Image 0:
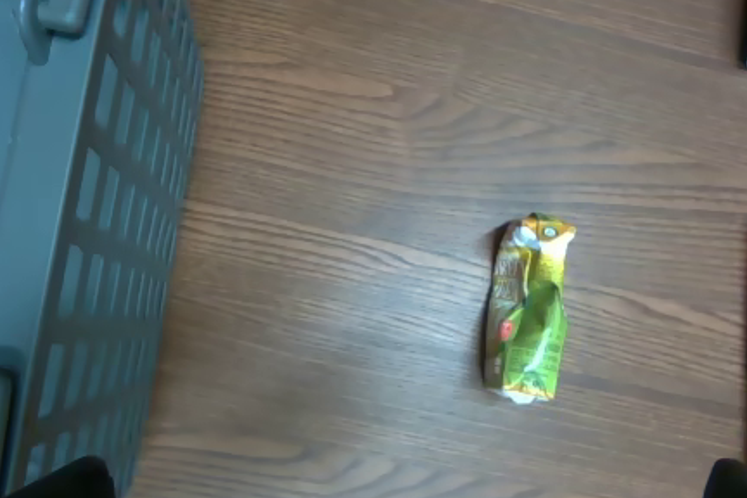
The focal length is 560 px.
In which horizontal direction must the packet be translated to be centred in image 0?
Left
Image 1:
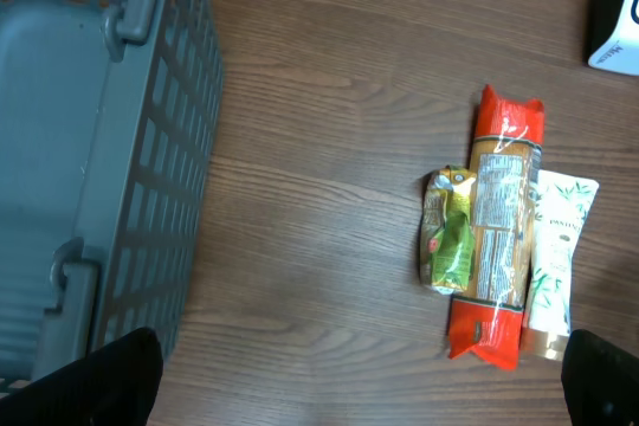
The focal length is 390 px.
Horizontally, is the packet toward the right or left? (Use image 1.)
Right
